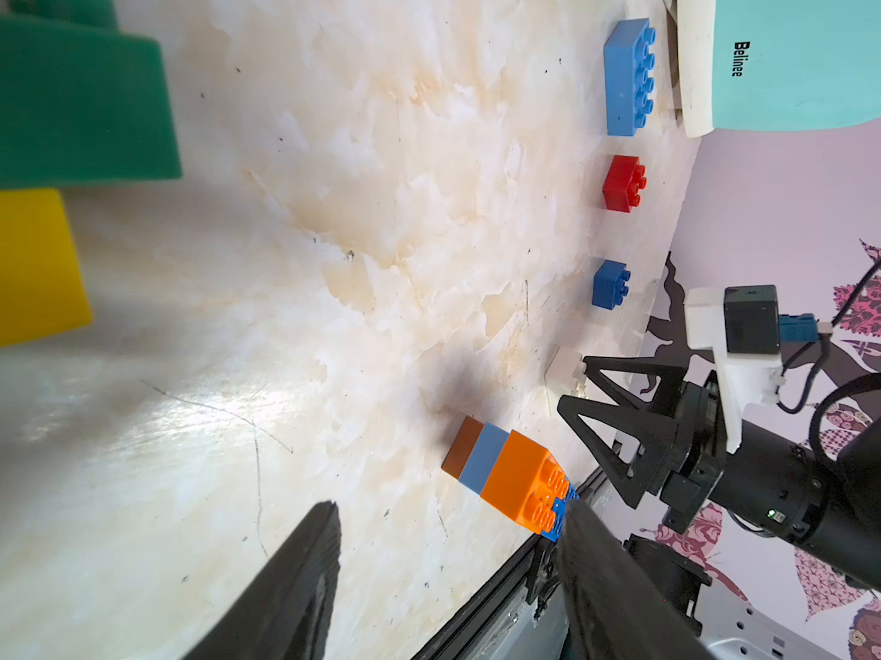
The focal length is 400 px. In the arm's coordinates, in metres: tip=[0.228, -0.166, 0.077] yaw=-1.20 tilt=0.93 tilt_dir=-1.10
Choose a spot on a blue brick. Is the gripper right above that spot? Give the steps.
Blue brick: at (631, 63)
Going straight down, the gripper lands at: (291, 419)
Gap right in the picture ~ 0.250 m
Gap up in the picture ~ 0.117 m
Picture right, in the arm's axes = (cos(yaw), sin(yaw)) = (cos(-1.20), sin(-1.20)) = (0.362, -0.932)
Picture up, in the arm's axes = (-sin(yaw), cos(yaw)) = (0.932, 0.362)
Move = gap right * picture right + gap up * picture up = 0.250 * (0.362, -0.932) + 0.117 * (0.932, 0.362) = (0.200, -0.191) m
Goal = tip + move = (0.228, -0.166) + (0.200, -0.191) = (0.428, -0.357) m
Length of the move = sqrt(0.200**2 + (-0.191)**2) = 0.277 m
Lined up (within 0.02 m)? 0.277 >= 0.02, so no
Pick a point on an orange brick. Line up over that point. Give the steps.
Orange brick: at (527, 482)
Going straight down, the gripper lands at: (291, 419)
Gap right in the picture ~ 0.070 m
Gap up in the picture ~ -0.047 m
Picture right, in the arm's axes = (cos(yaw), sin(yaw)) = (cos(-1.20), sin(-1.20)) = (0.362, -0.932)
Picture up, in the arm's axes = (-sin(yaw), cos(yaw)) = (0.932, 0.362)
Move = gap right * picture right + gap up * picture up = 0.070 * (0.362, -0.932) + (-0.047) * (0.932, 0.362) = (-0.018, -0.082) m
Goal = tip + move = (0.228, -0.166) + (-0.018, -0.082) = (0.210, -0.248) m
Length of the move = sqrt((-0.018)**2 + (-0.082)**2) = 0.084 m
Lined up before moving (within 0.02 m)? 0.084 >= 0.02, so no
